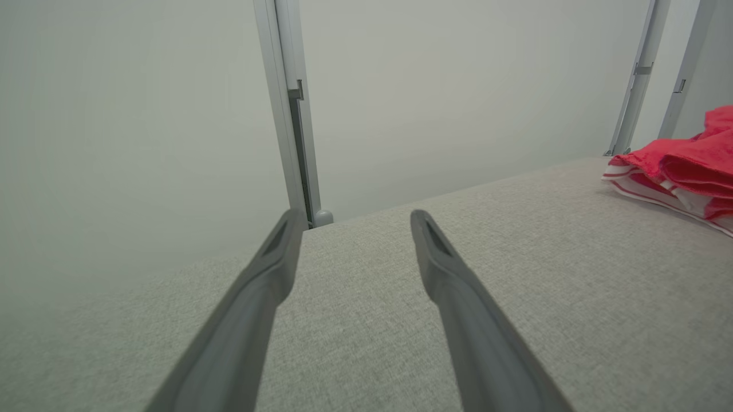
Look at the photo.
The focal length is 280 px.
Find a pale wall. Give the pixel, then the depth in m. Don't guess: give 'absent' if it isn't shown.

(143, 114), 0.412 m

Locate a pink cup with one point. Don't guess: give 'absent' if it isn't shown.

absent

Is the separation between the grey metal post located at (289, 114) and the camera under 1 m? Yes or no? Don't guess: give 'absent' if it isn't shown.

yes

